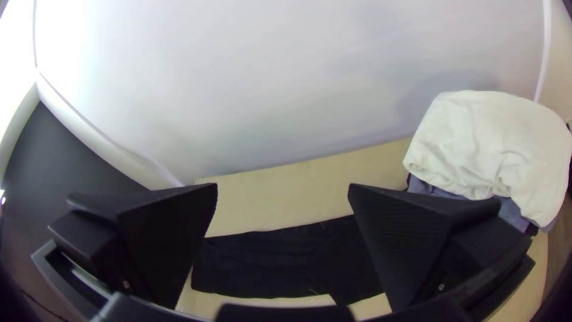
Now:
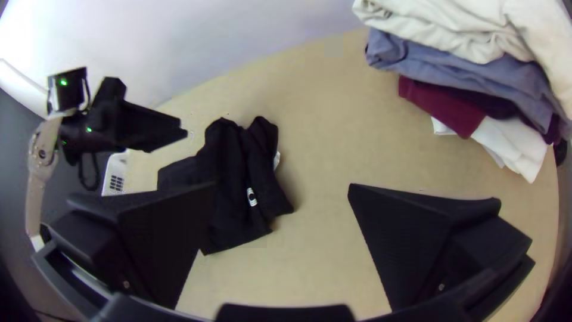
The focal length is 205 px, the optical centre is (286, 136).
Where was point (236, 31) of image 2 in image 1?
[299, 128]
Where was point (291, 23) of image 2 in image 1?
[346, 125]
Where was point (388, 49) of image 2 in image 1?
[420, 189]
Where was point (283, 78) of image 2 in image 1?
[341, 179]
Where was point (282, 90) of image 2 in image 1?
[339, 191]
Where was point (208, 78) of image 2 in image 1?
[268, 158]
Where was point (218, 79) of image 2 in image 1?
[282, 167]
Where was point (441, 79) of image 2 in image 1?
hidden
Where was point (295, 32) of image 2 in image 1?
[349, 132]
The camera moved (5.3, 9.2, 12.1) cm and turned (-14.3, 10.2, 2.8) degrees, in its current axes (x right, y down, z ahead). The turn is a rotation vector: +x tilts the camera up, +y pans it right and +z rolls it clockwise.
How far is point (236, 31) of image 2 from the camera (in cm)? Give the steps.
In image 1: (299, 128)
Lens distortion: too large to triangulate
Estimated depth ≈ 45.6 cm
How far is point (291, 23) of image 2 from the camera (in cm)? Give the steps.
In image 1: (346, 125)
Lens distortion: too large to triangulate
Estimated depth ≈ 43.4 cm
